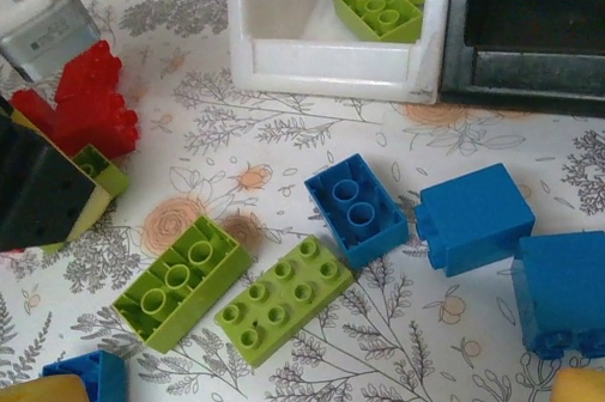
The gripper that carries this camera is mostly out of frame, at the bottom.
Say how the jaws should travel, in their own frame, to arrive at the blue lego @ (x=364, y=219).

right 2.5 cm, down 2.6 cm and forward 13.9 cm

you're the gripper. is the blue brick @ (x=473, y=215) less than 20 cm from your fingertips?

yes

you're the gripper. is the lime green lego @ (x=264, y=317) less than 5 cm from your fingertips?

no

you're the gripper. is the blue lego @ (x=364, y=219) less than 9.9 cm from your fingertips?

no

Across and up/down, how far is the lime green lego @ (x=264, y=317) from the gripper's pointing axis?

left 2.4 cm and down 6.4 cm

